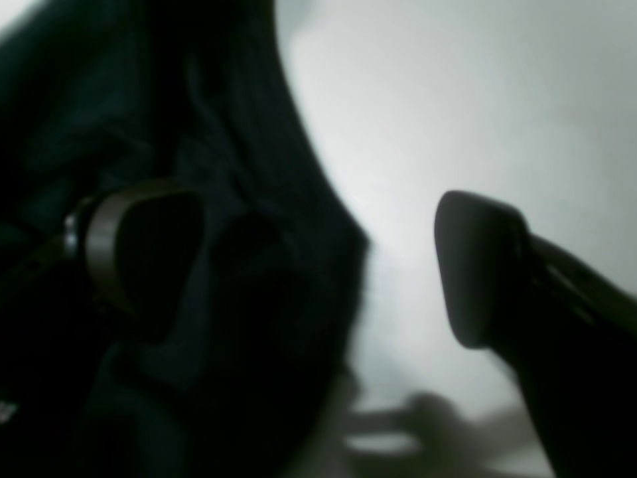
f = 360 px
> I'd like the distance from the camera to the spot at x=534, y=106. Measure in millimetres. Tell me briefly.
Depth: 113 mm.
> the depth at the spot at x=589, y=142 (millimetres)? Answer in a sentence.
The camera is 109 mm from the spot at x=589, y=142.
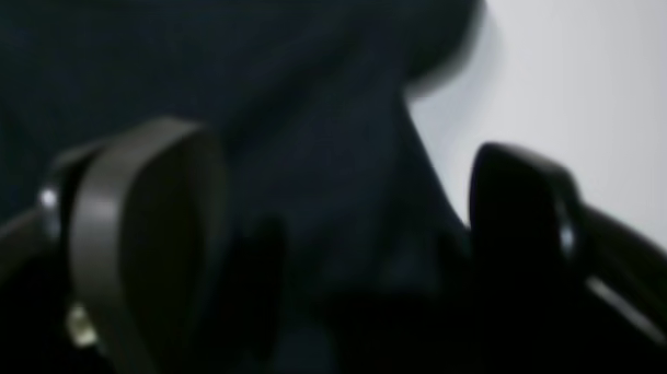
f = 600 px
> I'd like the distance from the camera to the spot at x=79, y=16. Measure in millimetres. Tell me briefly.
Depth: 197 mm.
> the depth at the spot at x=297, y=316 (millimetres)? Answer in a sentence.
The camera is 191 mm from the spot at x=297, y=316.
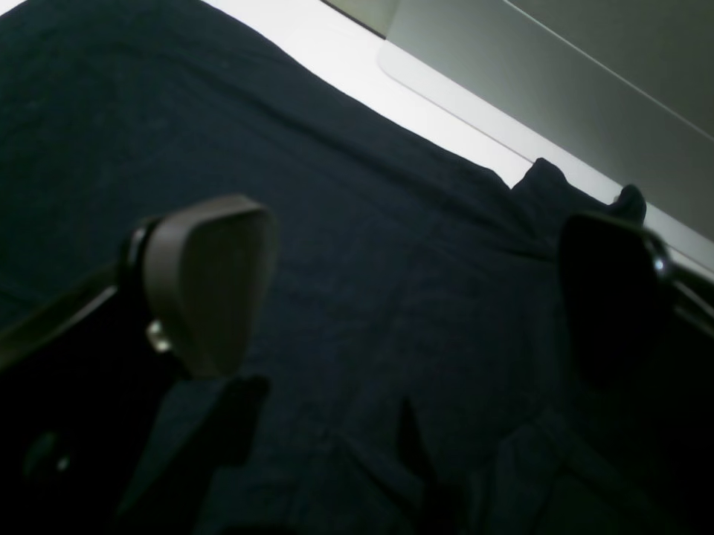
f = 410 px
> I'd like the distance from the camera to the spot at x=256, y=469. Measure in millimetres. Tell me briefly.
Depth: 210 mm.
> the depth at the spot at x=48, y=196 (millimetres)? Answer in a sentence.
The camera is 242 mm from the spot at x=48, y=196.
